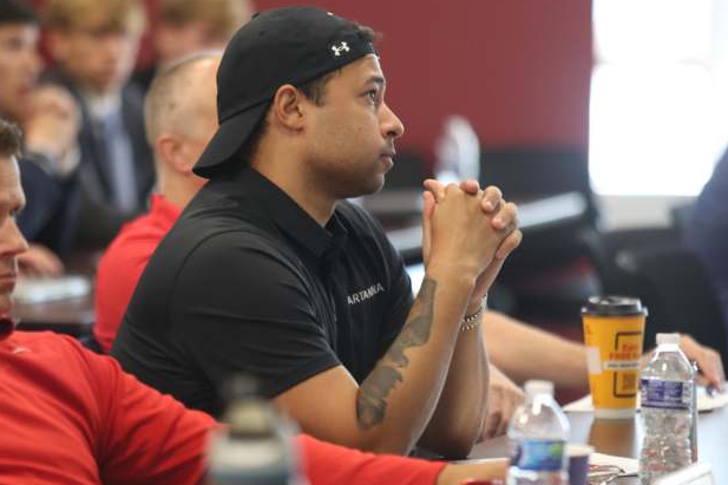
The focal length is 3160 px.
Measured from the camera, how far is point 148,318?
491 cm

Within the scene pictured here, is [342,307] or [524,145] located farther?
[524,145]

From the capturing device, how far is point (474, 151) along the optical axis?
14.9 metres

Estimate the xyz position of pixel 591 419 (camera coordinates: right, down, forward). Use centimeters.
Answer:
(40, 31, 558)

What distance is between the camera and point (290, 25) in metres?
5.08

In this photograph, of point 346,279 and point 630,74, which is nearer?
point 346,279

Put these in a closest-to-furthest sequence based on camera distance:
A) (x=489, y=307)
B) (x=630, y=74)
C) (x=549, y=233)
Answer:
1. (x=489, y=307)
2. (x=549, y=233)
3. (x=630, y=74)

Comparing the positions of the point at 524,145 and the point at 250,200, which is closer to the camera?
the point at 250,200

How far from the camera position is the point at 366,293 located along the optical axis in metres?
5.36

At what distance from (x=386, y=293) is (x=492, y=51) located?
977cm

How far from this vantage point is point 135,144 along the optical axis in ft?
42.4

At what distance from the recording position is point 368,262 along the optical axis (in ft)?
17.9

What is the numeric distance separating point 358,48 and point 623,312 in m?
0.85

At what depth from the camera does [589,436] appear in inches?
207

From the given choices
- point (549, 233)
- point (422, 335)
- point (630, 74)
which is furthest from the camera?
point (630, 74)

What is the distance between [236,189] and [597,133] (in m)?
11.6

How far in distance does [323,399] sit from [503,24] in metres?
10.6

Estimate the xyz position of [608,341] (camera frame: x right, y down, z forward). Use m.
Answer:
(0.44, 0.18, 5.69)

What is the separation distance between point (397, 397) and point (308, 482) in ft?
1.99

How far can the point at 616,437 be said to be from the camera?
5.24 metres

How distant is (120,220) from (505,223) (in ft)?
21.9

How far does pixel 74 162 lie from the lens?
11290 millimetres

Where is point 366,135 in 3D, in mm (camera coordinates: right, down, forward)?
(4, -173, 5107)
